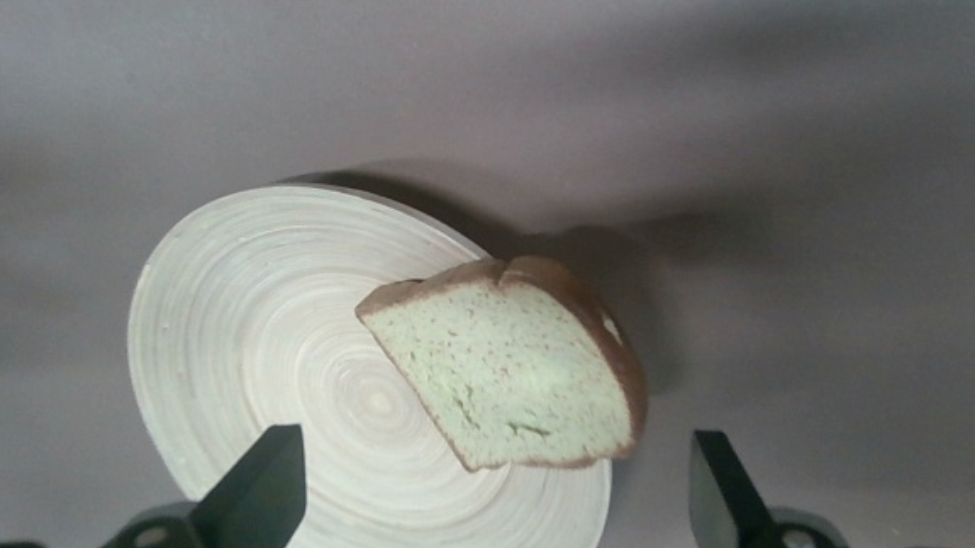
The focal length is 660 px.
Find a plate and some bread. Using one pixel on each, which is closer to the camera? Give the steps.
Plate: at (246, 338), depth ≈ 40.8 cm
Bread: at (518, 363), depth ≈ 30.7 cm
Depths: 30.7 < 40.8
Answer: bread
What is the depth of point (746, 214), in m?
0.310
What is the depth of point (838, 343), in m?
0.319
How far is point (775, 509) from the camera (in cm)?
36.1
